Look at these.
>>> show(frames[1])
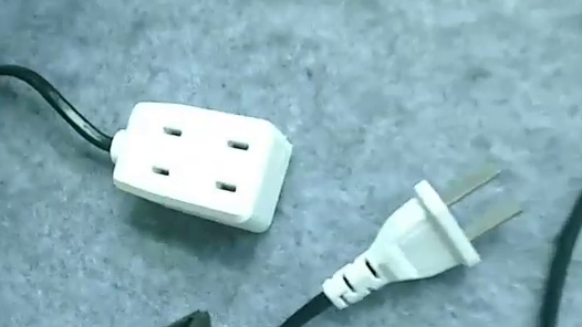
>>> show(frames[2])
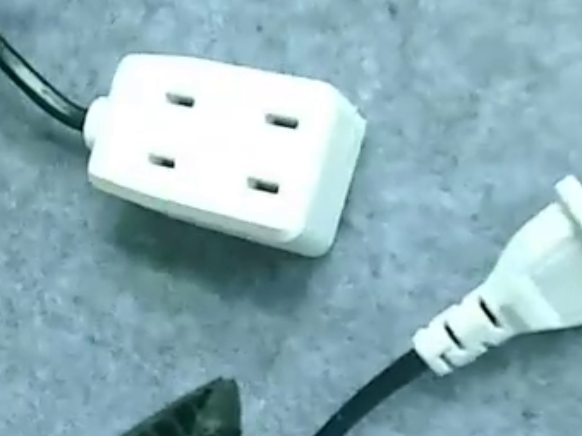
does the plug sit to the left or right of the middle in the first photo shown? Right
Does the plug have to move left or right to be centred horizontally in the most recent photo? Left
